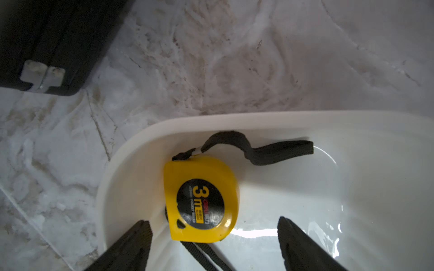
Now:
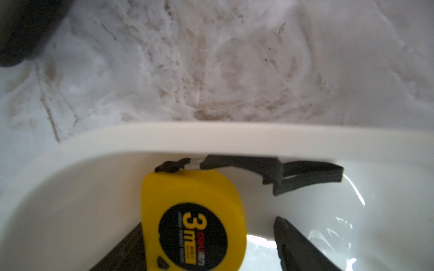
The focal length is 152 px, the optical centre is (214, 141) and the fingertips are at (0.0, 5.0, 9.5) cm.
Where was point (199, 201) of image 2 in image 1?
[202, 176]
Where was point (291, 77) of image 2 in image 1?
[270, 79]
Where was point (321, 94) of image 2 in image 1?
[295, 90]
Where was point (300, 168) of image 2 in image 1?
[281, 147]
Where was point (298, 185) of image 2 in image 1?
[277, 158]
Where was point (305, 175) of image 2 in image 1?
[284, 151]
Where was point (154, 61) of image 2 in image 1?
[168, 79]
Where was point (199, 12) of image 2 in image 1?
[198, 40]
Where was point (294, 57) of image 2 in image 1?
[271, 64]
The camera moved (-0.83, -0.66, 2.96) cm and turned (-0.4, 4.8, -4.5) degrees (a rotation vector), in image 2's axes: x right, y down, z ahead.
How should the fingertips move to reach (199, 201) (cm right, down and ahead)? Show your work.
Match in image 1: (202, 176)
Lens distortion: small
Without the rotation = (202, 176) rotated by (0.4, -4.8, 4.5) degrees = (186, 174)
Parallax in y = 174 - 201 = -27 px
Pixels from centre = 174 - 141 = 33 px
Depth = (focal length * move down - pixels from centre * move ahead) / parallax = (152 * (-0.66) - 33 * 2.96) / (-27) = (-100.32 - 97.68) / (-27) = -198 / (-27) = 7.3 cm
Right of the camera: about -0.7 cm
Down from the camera: about 2.7 cm
Offset = (right, down, depth) - fingertips = (-0.7, 2.7, 7.3) - (0.0, 5.0, 9.5) = (-0.7, -2.3, -2.2) cm
Between the fingers? no
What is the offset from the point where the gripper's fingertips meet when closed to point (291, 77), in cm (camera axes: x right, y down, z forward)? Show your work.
Match in image 1: (270, 79)
Lens distortion: small
Without the rotation = (270, 79) rotated by (0.4, -4.8, 4.5) degrees = (261, 83)
Parallax in x = 261 - 291 = -30 px
Pixels from centre = 261 - 214 = 47 px
Depth = (focal length * move right - pixels from centre * move ahead) / parallax = (152 * (-0.83) - 47 * 2.96) / (-30) = (-126.16 - 139.12) / (-30) = -265.28 / (-30) = 8.8 cm
Right of the camera: about 4.4 cm
Down from the camera: about -3.5 cm
Offset = (right, down, depth) - fingertips = (4.4, -3.5, 8.8) - (0.0, 5.0, 9.5) = (4.4, -8.5, -0.7) cm
Between the fingers? no
